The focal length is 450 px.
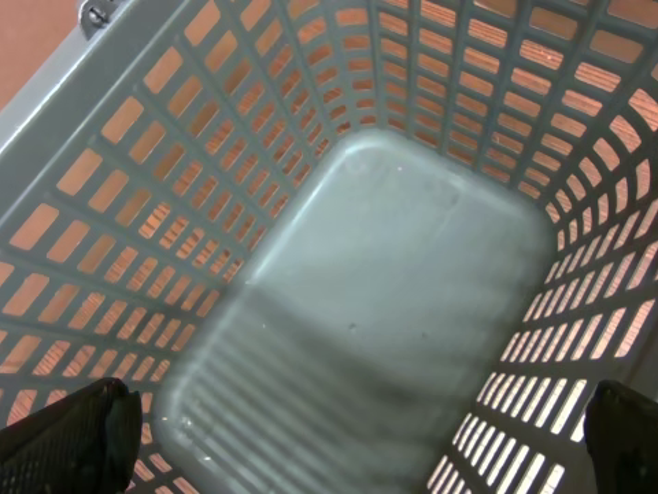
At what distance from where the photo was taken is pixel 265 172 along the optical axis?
334 millimetres

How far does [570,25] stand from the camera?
0.205 meters

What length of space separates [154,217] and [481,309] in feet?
0.766

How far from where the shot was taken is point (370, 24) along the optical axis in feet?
0.920

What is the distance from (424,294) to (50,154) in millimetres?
251

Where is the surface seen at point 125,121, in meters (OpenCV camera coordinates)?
(-0.097, -0.060, 0.216)

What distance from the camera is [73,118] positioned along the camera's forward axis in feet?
0.612

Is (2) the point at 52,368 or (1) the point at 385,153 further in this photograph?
(1) the point at 385,153

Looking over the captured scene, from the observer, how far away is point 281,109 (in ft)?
1.021

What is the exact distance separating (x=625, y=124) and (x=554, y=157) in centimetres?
5.0

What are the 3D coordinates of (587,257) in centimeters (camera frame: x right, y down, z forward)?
(15.4, 0.6, 25.6)

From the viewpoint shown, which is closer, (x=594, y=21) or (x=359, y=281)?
(x=594, y=21)

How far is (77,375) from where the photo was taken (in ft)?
0.879

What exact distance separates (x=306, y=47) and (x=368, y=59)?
4.5cm

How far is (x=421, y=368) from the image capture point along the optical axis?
0.321 m

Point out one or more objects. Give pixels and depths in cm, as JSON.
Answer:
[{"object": "grey basket", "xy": [181, 206], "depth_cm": 28.0}]

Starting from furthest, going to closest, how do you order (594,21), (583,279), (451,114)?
(451,114) → (583,279) → (594,21)

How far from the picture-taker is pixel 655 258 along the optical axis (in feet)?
0.575
